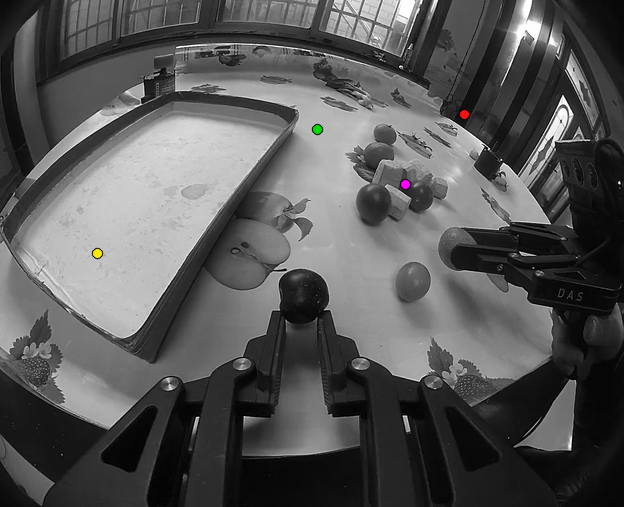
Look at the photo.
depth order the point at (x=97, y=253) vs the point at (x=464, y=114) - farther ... The point at (x=464, y=114)
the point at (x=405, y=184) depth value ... 22.6 centimetres
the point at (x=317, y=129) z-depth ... 30.3 centimetres
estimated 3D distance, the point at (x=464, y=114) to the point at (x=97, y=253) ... 182.7 centimetres
